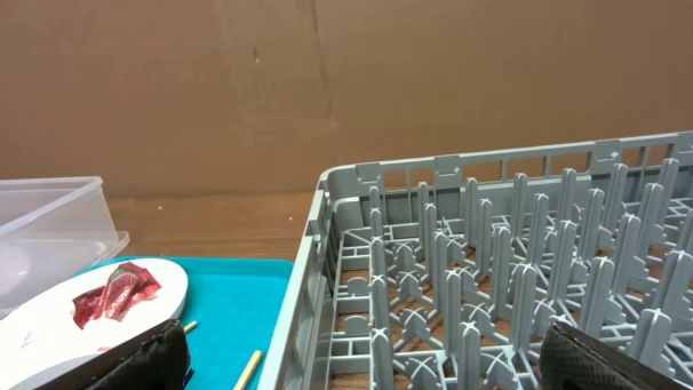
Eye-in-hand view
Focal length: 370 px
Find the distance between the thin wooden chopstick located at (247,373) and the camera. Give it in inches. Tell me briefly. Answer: That's 12.0 inches.
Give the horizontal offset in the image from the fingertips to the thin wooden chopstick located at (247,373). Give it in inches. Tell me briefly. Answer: From here, 3.8 inches to the left.
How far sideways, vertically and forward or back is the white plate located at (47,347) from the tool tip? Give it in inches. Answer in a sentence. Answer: Go 12.2 inches to the left, 8.1 inches down and 7.7 inches forward.
